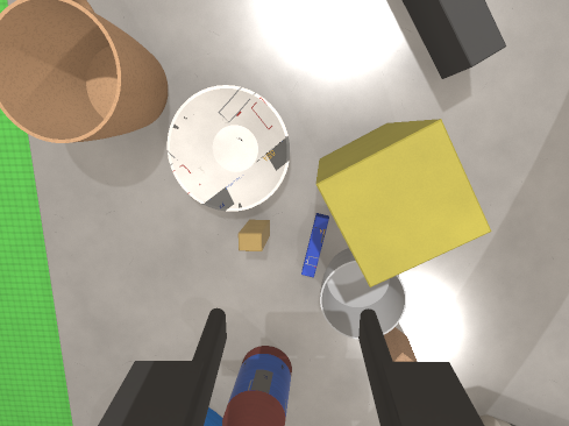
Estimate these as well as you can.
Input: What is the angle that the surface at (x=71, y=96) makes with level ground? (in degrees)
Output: 83
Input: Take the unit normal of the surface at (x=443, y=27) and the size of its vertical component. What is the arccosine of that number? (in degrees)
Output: 90
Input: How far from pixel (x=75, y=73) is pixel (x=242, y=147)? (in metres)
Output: 0.15
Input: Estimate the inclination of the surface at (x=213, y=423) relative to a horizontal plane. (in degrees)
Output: 75
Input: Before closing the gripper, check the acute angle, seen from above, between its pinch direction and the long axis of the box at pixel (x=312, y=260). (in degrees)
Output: 77
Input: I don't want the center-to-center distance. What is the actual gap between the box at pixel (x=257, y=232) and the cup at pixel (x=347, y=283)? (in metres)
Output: 0.06
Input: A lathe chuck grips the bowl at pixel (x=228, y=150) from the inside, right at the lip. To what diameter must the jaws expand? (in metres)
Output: 0.10
